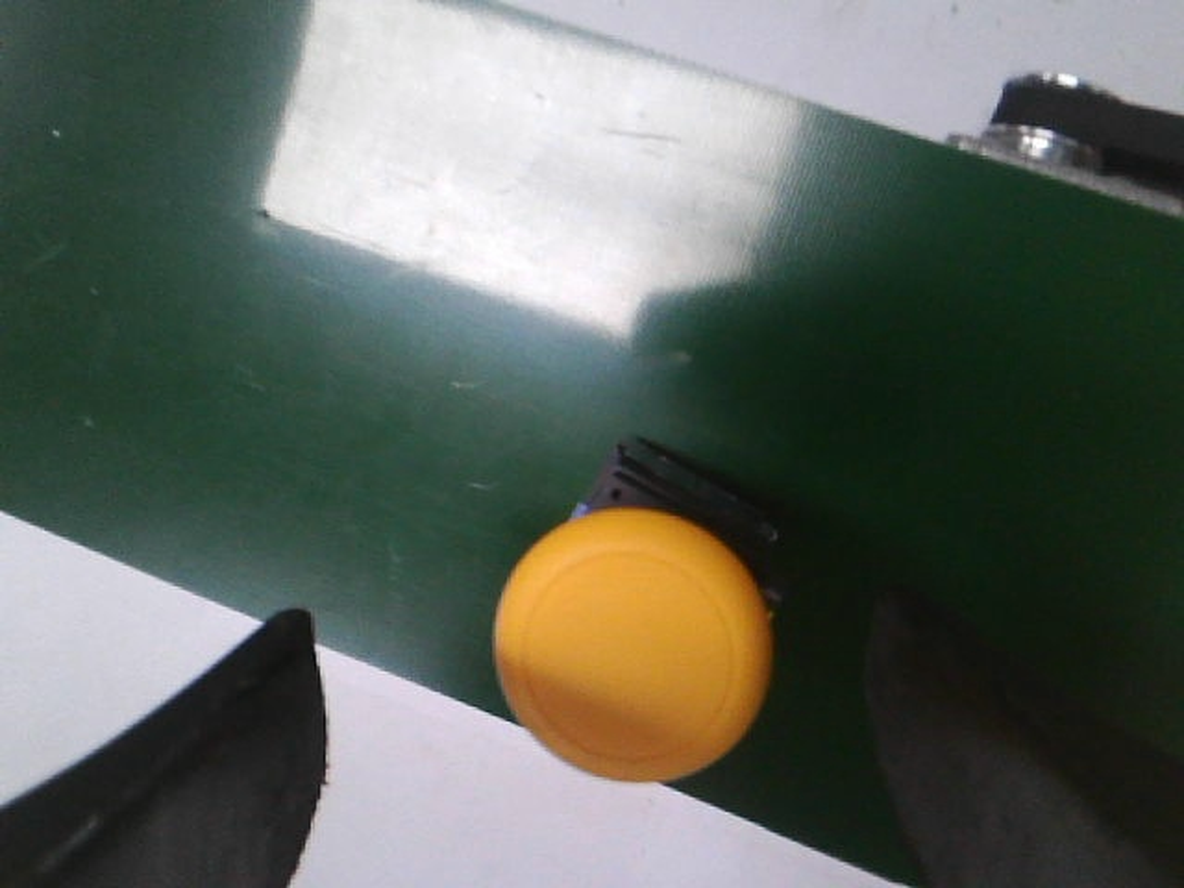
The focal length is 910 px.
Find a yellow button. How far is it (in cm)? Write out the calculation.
Position in the image: (631, 633)
Endpoints: (494, 644), (770, 644)
Span in the image = 770 - 494 = 276 px
Real span ~ 3.9 cm
Depth = focal length * real span / span in the image = 910 * 3.9 / 276 = 12.9 cm
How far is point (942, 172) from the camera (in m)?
0.181
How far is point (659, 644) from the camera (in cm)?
12.6
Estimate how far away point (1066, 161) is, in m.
0.202
